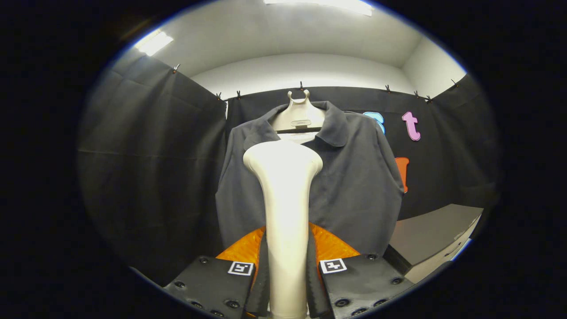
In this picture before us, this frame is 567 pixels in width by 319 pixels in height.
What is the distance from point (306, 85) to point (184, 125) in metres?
1.329

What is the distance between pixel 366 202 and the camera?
0.274 m

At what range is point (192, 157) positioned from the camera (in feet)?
2.493

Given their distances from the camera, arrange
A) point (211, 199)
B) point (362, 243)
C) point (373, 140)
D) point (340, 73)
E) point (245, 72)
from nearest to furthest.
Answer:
point (362, 243) → point (373, 140) → point (211, 199) → point (340, 73) → point (245, 72)

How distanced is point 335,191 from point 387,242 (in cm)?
20.5

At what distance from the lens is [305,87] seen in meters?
1.116

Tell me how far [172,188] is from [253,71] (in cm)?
197.6

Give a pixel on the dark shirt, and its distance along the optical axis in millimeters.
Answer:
(354, 186), 289 millimeters

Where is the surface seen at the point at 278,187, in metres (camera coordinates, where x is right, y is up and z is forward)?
(-0.008, -0.022, 0.123)

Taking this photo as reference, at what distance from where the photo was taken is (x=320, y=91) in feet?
3.565

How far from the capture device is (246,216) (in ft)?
0.988

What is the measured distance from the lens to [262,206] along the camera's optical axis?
1.009ft

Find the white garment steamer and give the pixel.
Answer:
(285, 213)

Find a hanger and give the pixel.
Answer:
(300,116)

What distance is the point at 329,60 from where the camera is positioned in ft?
4.998

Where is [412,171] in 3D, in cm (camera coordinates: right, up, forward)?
(103.1, -6.1, 87.2)

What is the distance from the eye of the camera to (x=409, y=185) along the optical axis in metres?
0.866

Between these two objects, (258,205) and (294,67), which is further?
(294,67)

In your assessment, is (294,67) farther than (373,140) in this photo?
Yes

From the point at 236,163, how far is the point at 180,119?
0.689 meters
